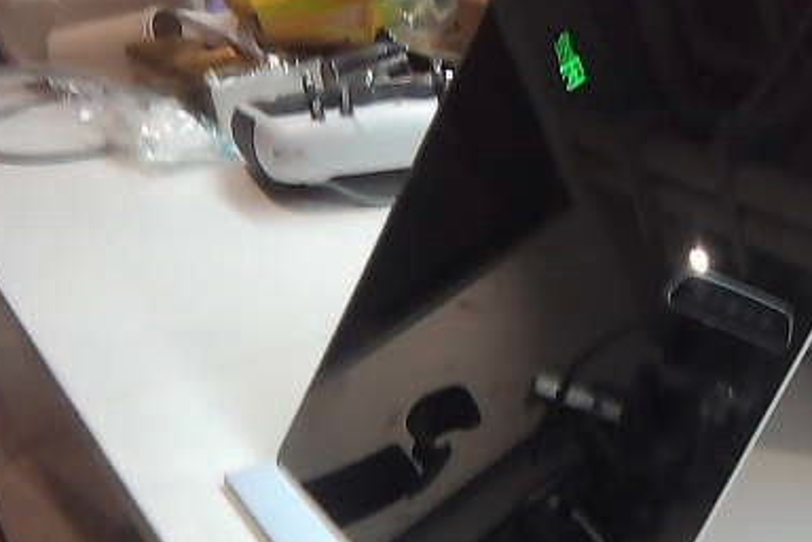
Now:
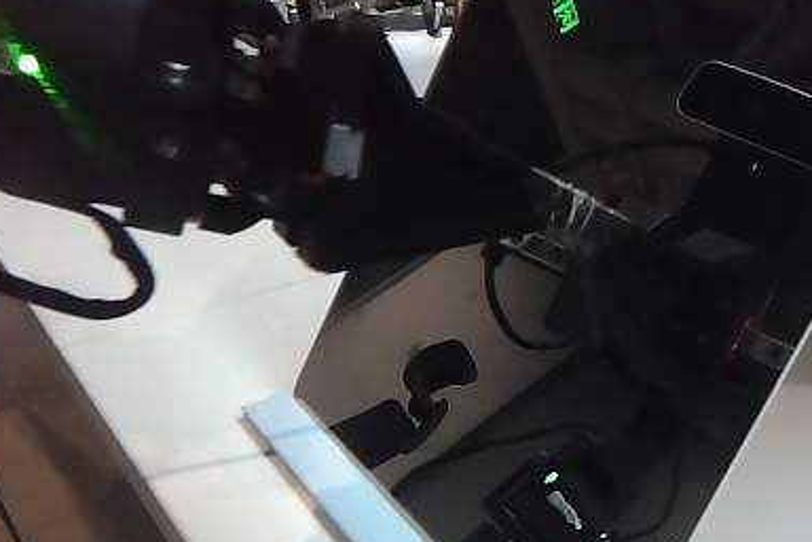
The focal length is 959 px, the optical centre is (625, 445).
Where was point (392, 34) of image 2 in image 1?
[404, 103]
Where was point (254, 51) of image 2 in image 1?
moved
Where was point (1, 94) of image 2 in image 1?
moved
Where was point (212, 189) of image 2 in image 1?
moved
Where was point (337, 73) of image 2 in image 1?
moved
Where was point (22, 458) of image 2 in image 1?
[33, 504]
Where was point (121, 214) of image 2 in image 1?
moved
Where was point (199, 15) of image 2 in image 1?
moved
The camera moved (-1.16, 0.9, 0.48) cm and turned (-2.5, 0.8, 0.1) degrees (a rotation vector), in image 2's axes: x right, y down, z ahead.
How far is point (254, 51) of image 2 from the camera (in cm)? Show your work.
Same point in image 1: it moved, so can't triangulate
Depth ≈ 21.3 cm
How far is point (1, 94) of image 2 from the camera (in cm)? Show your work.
Same point in image 1: it moved, so can't triangulate
Depth ≈ 19.7 cm
